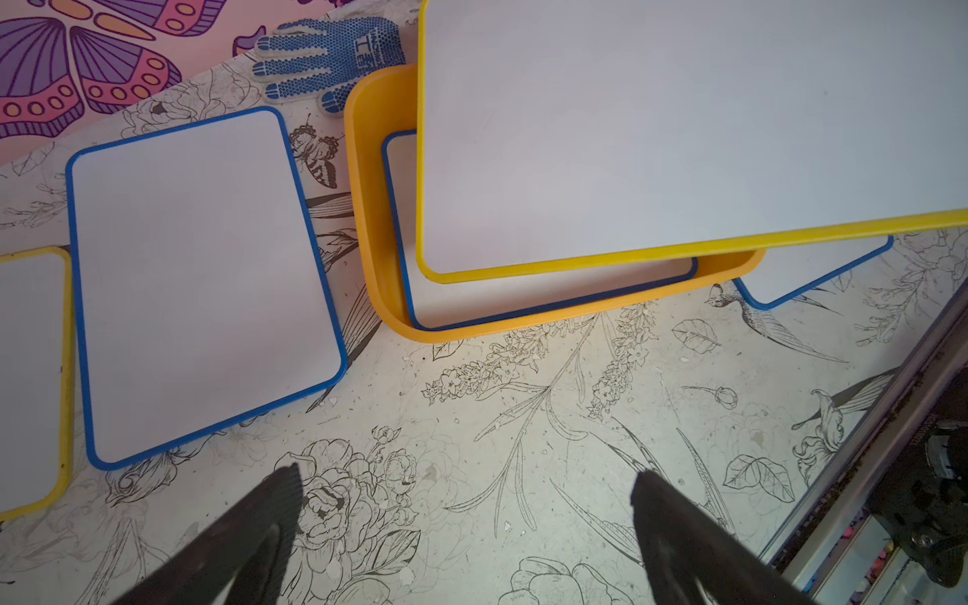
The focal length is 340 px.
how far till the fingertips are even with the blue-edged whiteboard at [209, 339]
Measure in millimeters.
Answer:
195 millimeters.
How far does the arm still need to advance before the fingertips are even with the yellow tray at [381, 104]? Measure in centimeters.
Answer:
31.3 centimeters.
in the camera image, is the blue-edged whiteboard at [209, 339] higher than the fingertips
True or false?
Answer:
True.
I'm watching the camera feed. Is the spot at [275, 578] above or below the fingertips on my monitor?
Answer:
Below.
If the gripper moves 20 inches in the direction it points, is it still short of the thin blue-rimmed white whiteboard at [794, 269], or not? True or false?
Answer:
False.
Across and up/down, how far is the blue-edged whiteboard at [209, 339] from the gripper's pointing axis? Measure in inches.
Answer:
9.1 inches to the left; 3.3 inches down.
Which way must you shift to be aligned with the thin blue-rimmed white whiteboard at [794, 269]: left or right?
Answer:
Right.
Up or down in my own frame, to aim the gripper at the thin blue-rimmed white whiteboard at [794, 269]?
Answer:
Down.
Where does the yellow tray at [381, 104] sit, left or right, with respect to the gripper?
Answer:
Left.
